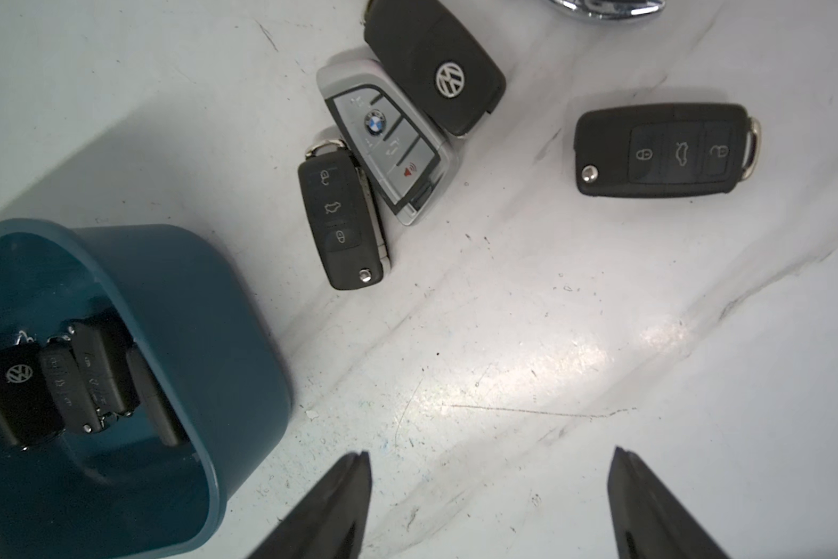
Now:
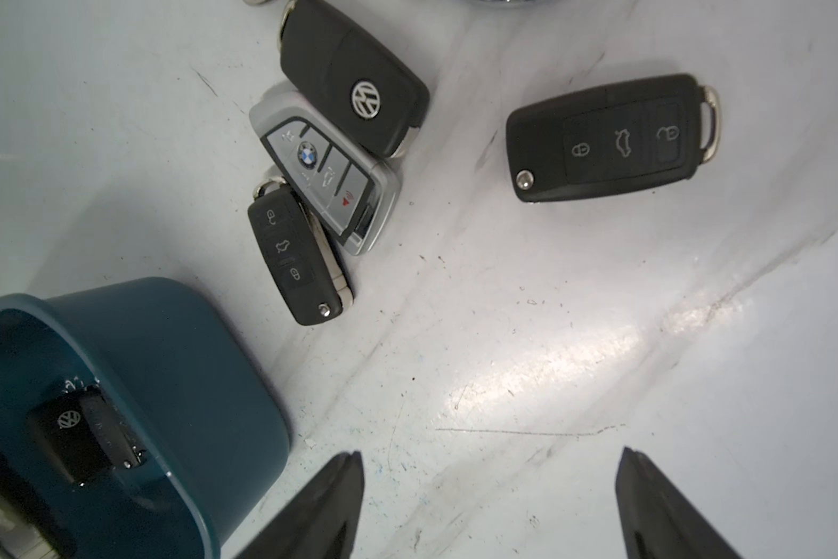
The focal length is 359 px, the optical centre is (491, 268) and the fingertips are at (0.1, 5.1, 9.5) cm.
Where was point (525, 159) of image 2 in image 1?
[591, 156]
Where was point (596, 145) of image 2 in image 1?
[658, 152]
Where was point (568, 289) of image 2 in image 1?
[603, 279]
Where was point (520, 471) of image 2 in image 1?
[530, 449]
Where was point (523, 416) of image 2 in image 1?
[542, 396]
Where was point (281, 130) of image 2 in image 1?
[351, 94]
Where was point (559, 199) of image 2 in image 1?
[616, 195]
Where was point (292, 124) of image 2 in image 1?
[364, 91]
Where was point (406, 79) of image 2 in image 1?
[492, 68]
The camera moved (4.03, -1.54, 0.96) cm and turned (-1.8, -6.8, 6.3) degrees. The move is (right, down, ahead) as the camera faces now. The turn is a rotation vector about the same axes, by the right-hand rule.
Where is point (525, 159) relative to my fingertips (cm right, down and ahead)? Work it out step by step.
Match in image 1: (591, 156)
Lens distortion: small
Without the rotation = (591, 156) rotated by (1.8, 6.8, -6.3) degrees = (626, 125)
Shift in x = 626 - 525 = 101 px
Pixels from centre = 626 - 491 = 135 px
Depth = (focal length * move right - pixels from centre * move ahead) / shift = (359 * 4.03 - 135 * 0.96) / 101 = (1446.77 - 129.6) / 101 = 1317.17 / 101 = 13.0 cm
Right of the camera ≈ 1.2 cm
Down from the camera ≈ -3.7 cm
Offset = (right, down, depth) - fingertips = (1.2, -3.7, 13.0) - (0.1, 5.1, 9.5) = (1.1, -8.8, 3.5) cm
Between the fingers? no
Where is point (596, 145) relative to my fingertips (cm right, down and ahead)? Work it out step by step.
Match in image 1: (658, 152)
Lens distortion: small
Without the rotation = (658, 152) rotated by (1.8, 6.8, -6.3) degrees = (700, 110)
Shift in x = 700 - 596 = 104 px
Pixels from centre = 700 - 491 = 209 px
Depth = (focal length * move right - pixels from centre * move ahead) / shift = (359 * 4.03 - 209 * 0.96) / 104 = (1446.77 - 200.64) / 104 = 1246.13 / 104 = 12.0 cm
Right of the camera ≈ 3.5 cm
Down from the camera ≈ -3.8 cm
Offset = (right, down, depth) - fingertips = (3.5, -3.8, 12.0) - (0.1, 5.1, 9.5) = (3.4, -8.9, 2.5) cm
Between the fingers? no
